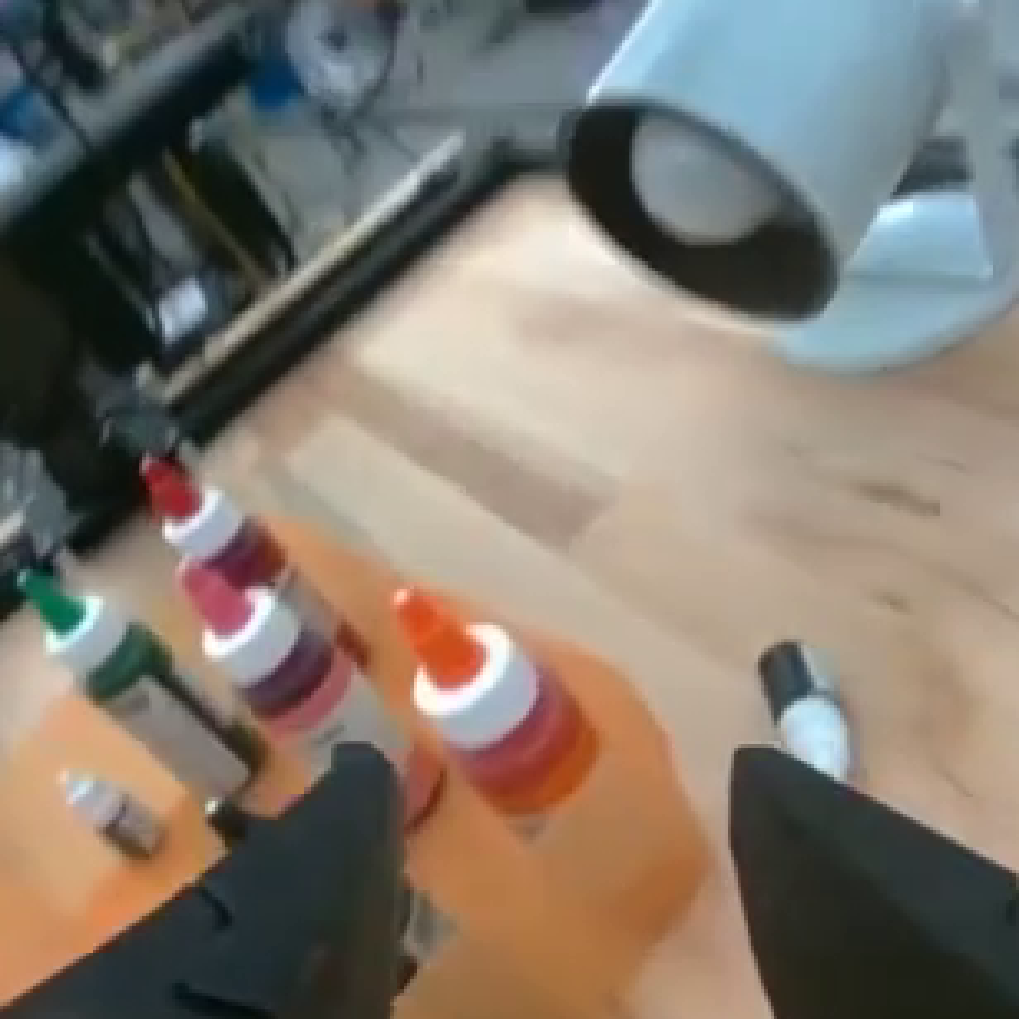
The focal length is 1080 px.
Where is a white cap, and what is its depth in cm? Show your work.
Position in the image: (474, 712)
Edges: (435, 725), (522, 653)
Span in pixels = √((522 − 435)² + (725 − 653)²) = 113 px
Actual span ≈ 2.6 cm
Depth = focal length × actual span ÷ span in pixels = 1080 × 2.6 ÷ 113 = 24.8 cm
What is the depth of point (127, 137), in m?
1.206
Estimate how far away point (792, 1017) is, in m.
0.091
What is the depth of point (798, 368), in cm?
43.6
